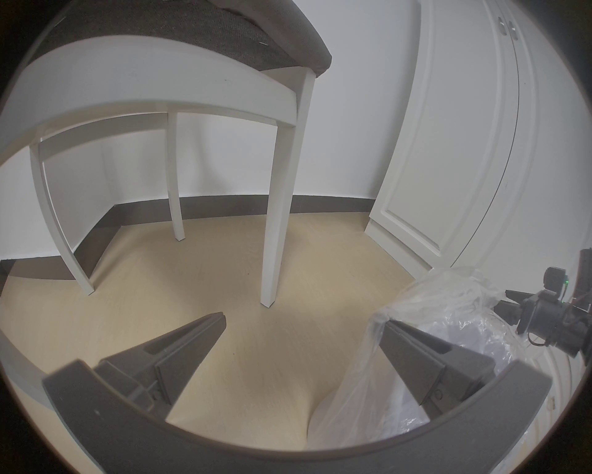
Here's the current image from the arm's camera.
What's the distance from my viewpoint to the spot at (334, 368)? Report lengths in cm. 25.2 cm
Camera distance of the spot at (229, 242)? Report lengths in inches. 19.9 in
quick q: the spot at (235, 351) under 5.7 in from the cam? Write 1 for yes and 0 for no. 0
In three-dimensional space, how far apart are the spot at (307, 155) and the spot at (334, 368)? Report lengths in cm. 70.4 cm
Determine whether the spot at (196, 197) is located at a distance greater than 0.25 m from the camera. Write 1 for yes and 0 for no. 1
